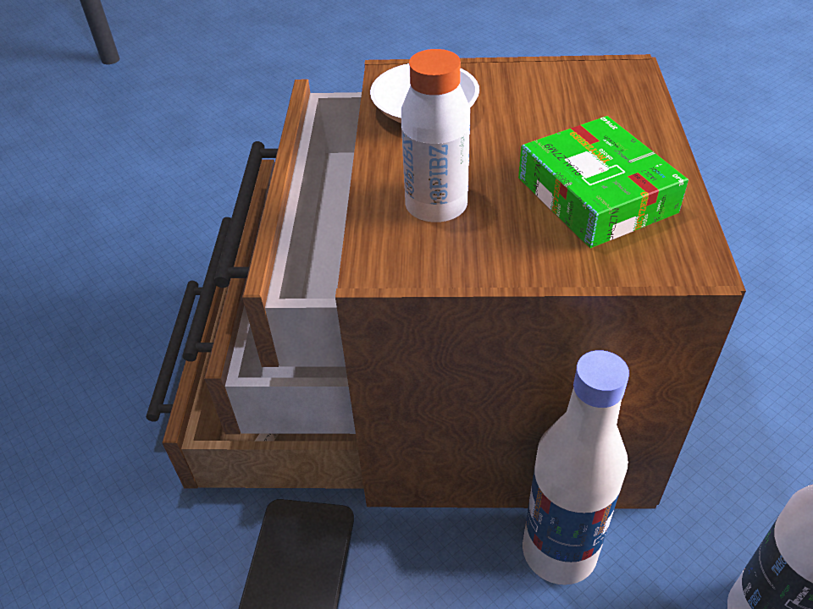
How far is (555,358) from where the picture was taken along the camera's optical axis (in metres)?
0.500

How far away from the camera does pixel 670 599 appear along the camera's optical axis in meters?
0.588

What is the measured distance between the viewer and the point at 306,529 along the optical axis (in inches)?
24.78

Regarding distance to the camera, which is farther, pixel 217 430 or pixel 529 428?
pixel 217 430

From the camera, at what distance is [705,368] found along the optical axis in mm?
504

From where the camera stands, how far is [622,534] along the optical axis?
0.625 metres

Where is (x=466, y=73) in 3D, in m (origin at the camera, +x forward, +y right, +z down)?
(0.602, 0.047, -0.182)

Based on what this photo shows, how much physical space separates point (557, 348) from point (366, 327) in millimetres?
124

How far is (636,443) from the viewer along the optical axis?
570 millimetres

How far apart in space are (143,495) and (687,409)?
1.488ft

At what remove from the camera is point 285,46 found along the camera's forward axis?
47.37 inches

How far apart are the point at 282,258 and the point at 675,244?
25.8cm

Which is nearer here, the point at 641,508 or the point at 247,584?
the point at 247,584

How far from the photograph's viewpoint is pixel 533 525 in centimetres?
56.8

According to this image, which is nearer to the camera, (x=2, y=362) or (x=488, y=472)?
(x=488, y=472)

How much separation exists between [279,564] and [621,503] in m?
0.283

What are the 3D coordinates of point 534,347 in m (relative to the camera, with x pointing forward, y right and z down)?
(0.493, 0.082, 0.027)
